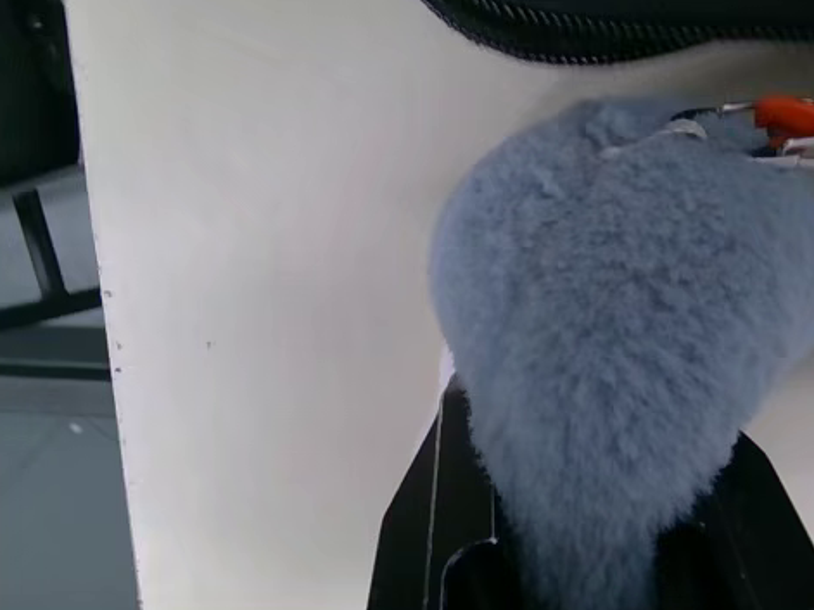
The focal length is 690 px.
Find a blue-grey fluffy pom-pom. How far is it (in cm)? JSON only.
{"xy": [633, 311], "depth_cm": 6.2}
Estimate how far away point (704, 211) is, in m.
0.065
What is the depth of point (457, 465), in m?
0.065
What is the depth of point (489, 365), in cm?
6.6
